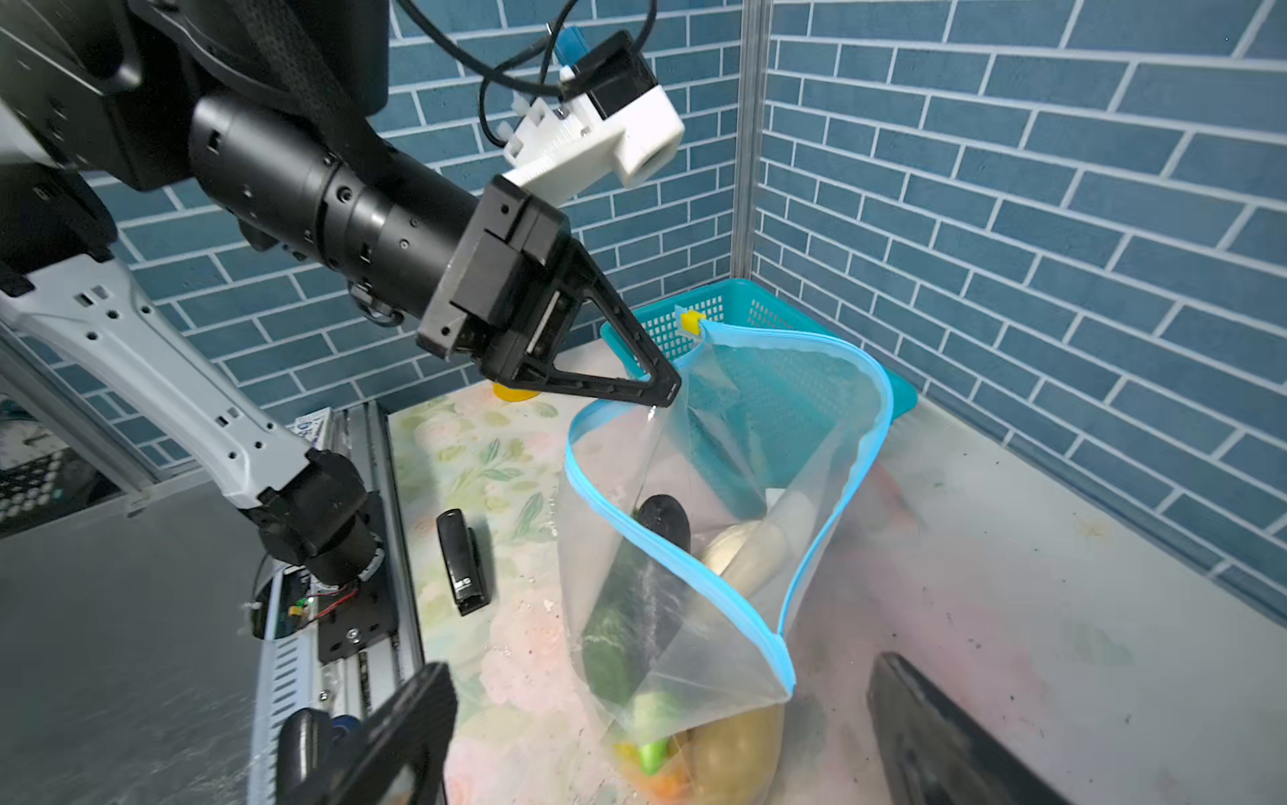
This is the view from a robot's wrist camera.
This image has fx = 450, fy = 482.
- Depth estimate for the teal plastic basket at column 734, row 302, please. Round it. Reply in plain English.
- 74 cm.
